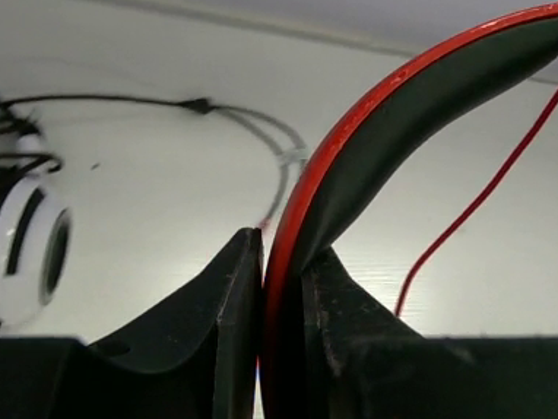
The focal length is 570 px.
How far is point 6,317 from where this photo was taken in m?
0.361

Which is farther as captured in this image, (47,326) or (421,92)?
(47,326)

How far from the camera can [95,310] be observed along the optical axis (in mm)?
435

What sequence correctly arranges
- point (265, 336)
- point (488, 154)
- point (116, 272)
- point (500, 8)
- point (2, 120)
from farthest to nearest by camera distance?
point (488, 154)
point (500, 8)
point (116, 272)
point (2, 120)
point (265, 336)

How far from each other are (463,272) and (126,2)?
0.404 m

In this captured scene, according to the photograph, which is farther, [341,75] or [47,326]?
[341,75]

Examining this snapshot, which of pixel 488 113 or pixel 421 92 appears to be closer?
pixel 421 92

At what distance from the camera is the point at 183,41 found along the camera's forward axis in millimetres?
529

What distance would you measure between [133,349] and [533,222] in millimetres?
574

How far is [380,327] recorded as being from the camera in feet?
0.275

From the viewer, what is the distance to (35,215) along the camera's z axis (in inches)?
14.24

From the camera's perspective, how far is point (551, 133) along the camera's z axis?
0.623 meters

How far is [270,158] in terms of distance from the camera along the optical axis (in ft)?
1.692

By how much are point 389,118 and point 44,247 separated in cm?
29.6

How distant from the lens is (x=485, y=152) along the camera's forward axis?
58.8 cm

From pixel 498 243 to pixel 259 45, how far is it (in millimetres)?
304

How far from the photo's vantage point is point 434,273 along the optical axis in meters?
0.525

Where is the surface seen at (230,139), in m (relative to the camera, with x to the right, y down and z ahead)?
(-0.043, -0.063, 0.510)

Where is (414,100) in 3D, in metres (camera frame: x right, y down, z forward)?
(0.029, -0.023, 0.120)

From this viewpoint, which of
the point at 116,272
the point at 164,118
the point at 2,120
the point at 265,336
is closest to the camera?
the point at 265,336

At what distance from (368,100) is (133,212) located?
373 millimetres

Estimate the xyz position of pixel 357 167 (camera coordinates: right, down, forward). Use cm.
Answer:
(1.7, -0.9, 12.0)

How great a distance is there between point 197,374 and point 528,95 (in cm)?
65.7
